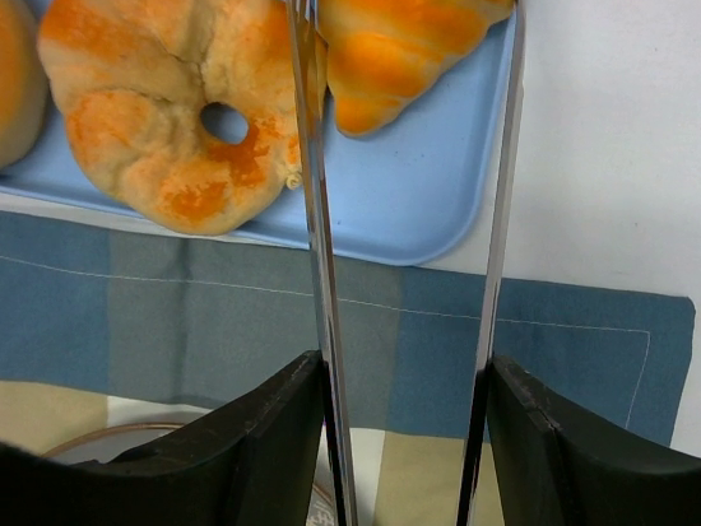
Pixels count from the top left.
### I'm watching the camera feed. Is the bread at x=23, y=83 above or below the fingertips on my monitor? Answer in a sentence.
In the 2D image, the bread at x=23, y=83 is above the fingertips.

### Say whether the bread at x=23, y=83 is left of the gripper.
yes

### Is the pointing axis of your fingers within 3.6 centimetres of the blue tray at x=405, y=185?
yes

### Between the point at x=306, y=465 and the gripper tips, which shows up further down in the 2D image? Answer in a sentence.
The point at x=306, y=465 is further down in the 2D image.

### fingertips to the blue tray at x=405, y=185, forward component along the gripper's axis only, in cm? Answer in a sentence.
In the pointing direction, the distance still to close between the jaws and the blue tray at x=405, y=185 is 10.5 centimetres.

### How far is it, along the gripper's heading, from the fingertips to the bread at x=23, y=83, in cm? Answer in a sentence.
Looking down the gripper's axis, the fingertips are behind the bread at x=23, y=83 by 11.9 centimetres.

